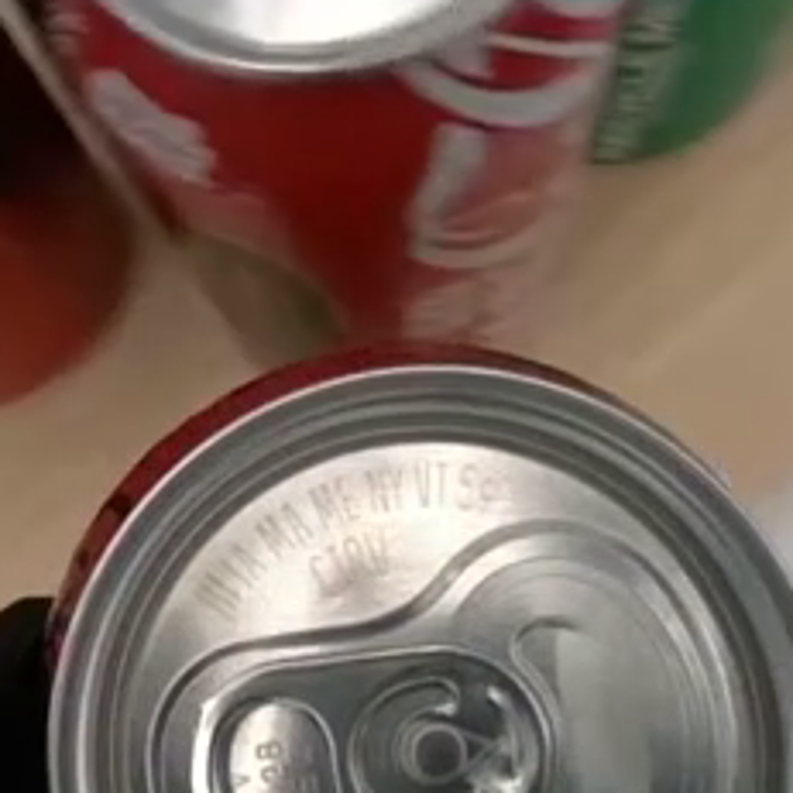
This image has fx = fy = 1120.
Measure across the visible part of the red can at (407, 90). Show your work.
Physical size: about 5.6 cm
Edge pixels: (80, 90), (599, 90)
Size in pixels = 599 - 80 = 519 px
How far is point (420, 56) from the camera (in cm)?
10.3
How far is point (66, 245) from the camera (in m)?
0.196
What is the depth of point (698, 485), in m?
0.075
